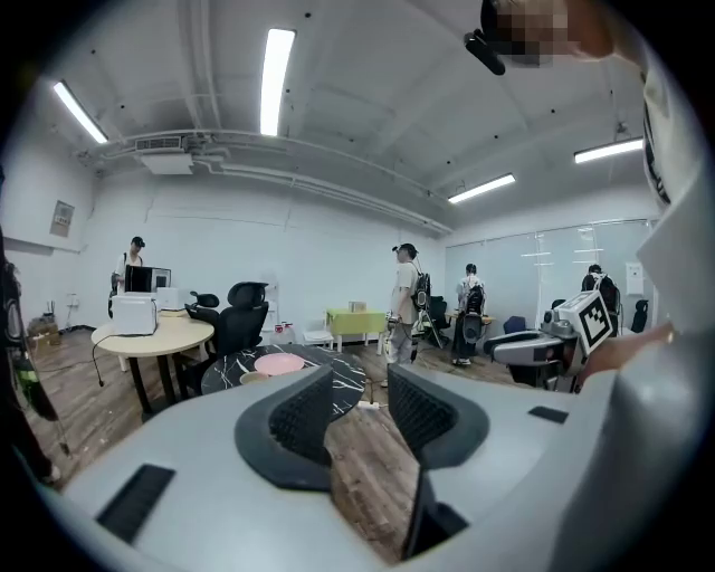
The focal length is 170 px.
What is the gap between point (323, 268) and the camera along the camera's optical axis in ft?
9.58

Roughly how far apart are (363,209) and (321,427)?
3.66 meters

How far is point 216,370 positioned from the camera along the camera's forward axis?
2.020 ft

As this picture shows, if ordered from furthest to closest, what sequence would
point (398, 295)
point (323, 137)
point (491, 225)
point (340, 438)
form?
point (491, 225)
point (323, 137)
point (398, 295)
point (340, 438)

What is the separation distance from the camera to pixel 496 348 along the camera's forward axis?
18.8cm

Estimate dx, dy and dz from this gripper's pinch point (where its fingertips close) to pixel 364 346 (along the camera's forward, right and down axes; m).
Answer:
(3.037, 0.130, 1.137)

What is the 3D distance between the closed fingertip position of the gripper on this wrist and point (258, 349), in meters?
1.14

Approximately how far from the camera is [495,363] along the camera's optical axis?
7.278 ft

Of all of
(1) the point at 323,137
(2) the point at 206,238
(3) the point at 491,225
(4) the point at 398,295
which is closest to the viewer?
(4) the point at 398,295

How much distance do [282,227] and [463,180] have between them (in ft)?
12.47

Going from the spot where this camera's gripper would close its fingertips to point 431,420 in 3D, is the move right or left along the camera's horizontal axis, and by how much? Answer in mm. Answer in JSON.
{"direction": "right", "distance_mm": 21}

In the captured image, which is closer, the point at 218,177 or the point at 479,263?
the point at 218,177

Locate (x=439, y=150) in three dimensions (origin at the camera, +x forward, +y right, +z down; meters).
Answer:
(2.452, 1.525, -2.524)

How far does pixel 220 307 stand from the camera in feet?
7.12

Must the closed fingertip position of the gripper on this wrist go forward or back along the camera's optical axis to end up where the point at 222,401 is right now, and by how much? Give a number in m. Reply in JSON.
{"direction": "back", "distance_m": 0.061}

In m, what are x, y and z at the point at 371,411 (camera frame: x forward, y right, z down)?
(1.316, 0.126, 1.146)

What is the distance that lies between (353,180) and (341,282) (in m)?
1.98

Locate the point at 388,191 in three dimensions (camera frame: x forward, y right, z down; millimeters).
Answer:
(3267, 647, -1994)

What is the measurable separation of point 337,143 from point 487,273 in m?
3.91

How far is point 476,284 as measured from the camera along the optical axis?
7.615 feet

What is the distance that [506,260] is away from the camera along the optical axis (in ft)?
8.87

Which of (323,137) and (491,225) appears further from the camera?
(491,225)

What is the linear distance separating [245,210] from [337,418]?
3.11 metres

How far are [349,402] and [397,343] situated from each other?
1342 mm

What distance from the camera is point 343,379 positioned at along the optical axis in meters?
0.74

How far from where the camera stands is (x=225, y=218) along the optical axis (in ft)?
7.26
